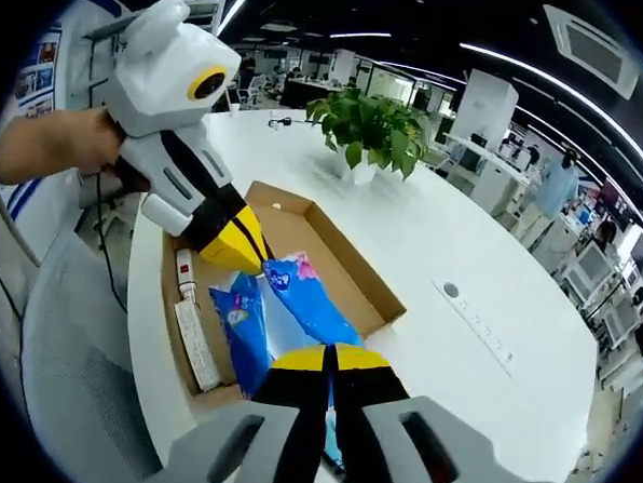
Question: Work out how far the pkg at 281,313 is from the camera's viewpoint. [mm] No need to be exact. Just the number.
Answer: 140

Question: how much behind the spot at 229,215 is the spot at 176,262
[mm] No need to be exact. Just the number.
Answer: 187

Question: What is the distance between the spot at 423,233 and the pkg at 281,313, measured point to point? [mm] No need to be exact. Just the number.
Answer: 521

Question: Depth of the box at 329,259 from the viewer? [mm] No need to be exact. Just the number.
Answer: 400

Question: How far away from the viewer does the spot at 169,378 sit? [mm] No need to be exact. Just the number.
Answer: 218

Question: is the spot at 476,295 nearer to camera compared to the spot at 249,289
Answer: Nope

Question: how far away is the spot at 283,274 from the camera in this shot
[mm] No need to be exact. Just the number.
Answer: 162

